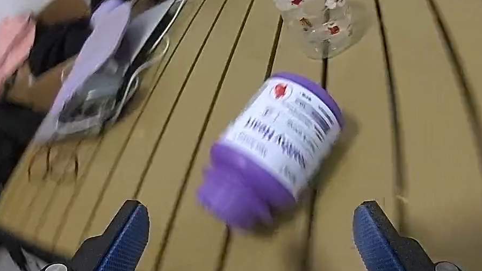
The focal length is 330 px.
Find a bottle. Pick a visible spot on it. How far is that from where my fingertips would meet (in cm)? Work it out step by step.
Where the fingertips would meet: at (252, 205), depth ≈ 12.9 cm
Bottle: at (278, 141), depth ≈ 18.8 cm
Forward = object depth - fingertip depth = 18.8 - 12.9 = 5.9 cm
Right of the fingertips ≈ 1.5 cm
Down from the fingertips ≈ -2.1 cm
Total distance = √(forward² + right² + down²) = √(5.9² + 1.5² + (-2.1)²) = 6.4 cm
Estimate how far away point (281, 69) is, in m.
0.327
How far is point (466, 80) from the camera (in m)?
0.212
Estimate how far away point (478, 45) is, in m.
0.225
